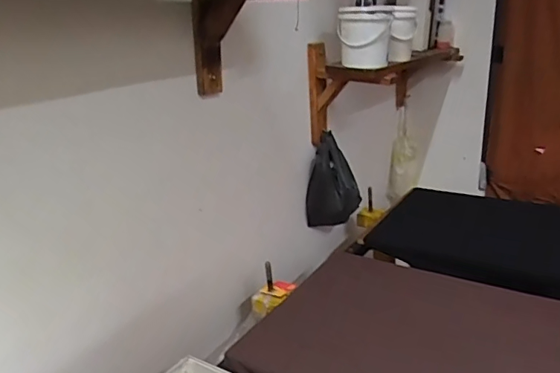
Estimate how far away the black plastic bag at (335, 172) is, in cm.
127.4
